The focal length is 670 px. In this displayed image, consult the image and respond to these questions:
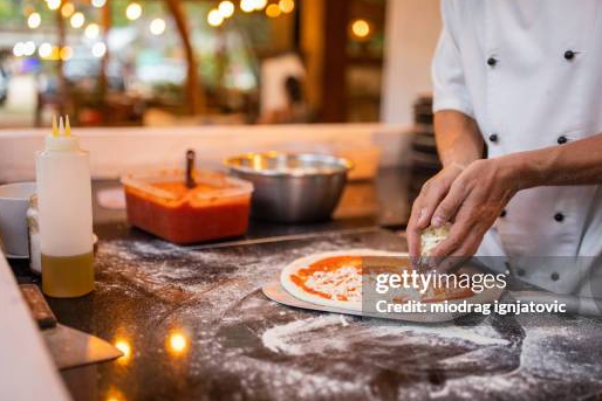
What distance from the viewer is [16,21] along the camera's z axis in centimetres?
919

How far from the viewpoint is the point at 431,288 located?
1.35 m

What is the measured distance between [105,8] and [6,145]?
20.7ft

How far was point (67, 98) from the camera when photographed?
28.6ft

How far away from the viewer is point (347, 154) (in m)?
2.79

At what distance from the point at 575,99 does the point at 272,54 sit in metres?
7.15

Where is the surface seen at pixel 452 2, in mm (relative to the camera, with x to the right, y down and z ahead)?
(398, -519, 1776)

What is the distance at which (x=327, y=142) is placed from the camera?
9.58 feet

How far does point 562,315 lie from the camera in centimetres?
132

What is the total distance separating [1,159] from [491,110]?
169 centimetres

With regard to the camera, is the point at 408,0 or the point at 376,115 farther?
the point at 376,115

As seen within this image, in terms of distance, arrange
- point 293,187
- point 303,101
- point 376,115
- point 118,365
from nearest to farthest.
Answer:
point 118,365 → point 293,187 → point 303,101 → point 376,115

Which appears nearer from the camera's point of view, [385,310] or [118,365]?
[118,365]

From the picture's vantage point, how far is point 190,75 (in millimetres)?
5658

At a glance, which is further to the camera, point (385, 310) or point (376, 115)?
point (376, 115)

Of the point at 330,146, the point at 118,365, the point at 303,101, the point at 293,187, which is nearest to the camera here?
the point at 118,365

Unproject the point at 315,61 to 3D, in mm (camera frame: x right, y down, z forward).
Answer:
(184, -1759, 8524)

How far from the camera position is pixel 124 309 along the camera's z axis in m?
1.28

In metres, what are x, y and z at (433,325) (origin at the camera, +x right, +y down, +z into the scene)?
(0.25, 0.23, 1.24)

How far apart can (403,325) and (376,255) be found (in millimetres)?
424

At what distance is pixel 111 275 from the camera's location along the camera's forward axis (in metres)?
1.49

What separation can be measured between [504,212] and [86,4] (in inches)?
357

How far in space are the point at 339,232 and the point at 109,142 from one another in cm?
105
